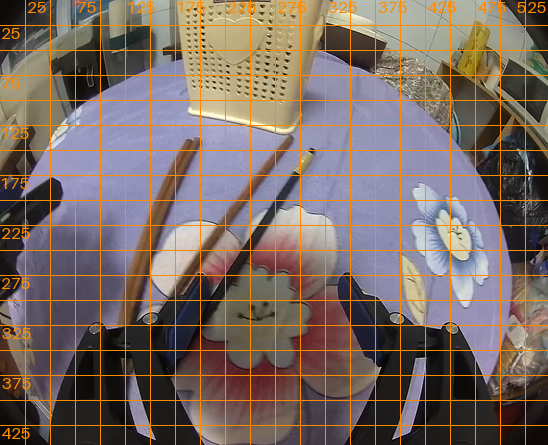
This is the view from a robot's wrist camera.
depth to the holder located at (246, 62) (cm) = 15.0
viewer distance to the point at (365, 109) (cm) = 27.7
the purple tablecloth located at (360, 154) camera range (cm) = 20.6
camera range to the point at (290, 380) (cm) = 9.4
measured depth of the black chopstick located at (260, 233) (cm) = 14.2
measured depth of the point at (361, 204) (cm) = 16.8
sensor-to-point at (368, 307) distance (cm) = 8.0
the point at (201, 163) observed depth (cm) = 17.3
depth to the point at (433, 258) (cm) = 14.7
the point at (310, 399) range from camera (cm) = 8.7
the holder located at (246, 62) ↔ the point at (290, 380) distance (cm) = 24.3
